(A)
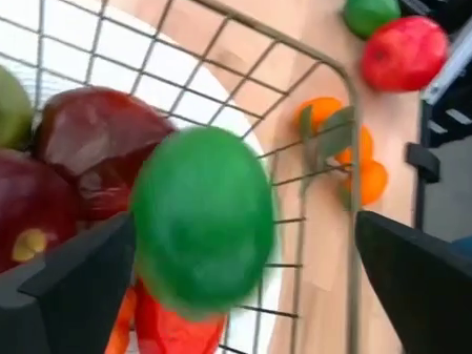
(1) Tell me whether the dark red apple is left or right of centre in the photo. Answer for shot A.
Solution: Left
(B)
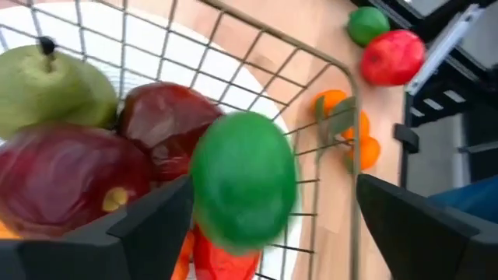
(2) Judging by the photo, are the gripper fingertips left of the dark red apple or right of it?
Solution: Right
